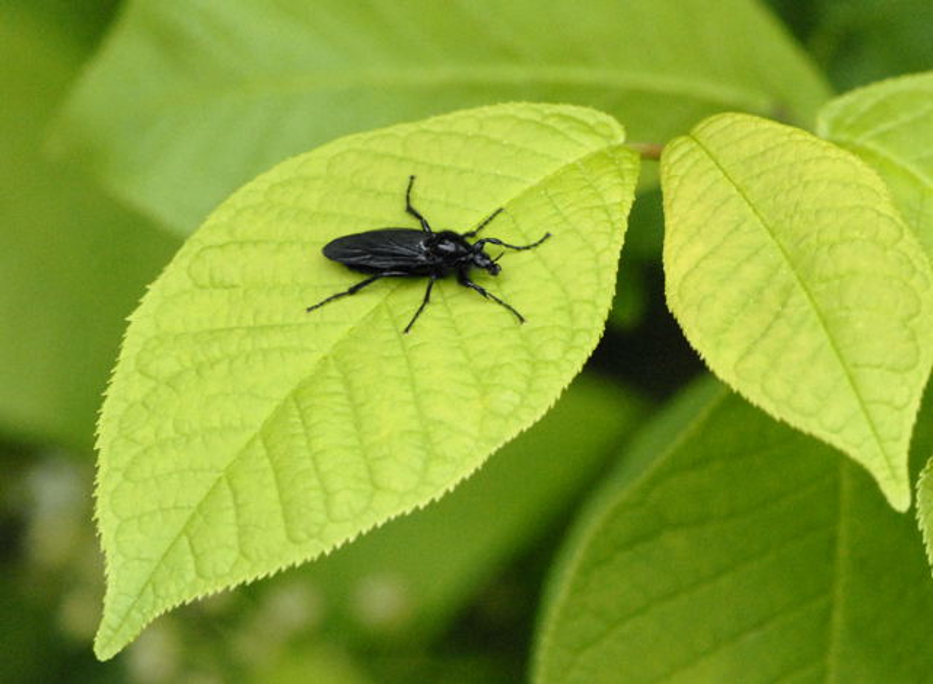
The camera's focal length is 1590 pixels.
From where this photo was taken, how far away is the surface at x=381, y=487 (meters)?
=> 0.08 m, roughly.
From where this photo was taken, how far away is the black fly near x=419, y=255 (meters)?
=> 0.10 m, roughly.
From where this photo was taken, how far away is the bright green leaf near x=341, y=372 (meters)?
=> 0.09 m, roughly.
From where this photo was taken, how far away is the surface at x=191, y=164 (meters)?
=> 0.13 m, roughly.
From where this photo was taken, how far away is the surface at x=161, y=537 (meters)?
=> 0.08 m, roughly.
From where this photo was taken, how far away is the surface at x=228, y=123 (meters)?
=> 0.13 m, roughly.
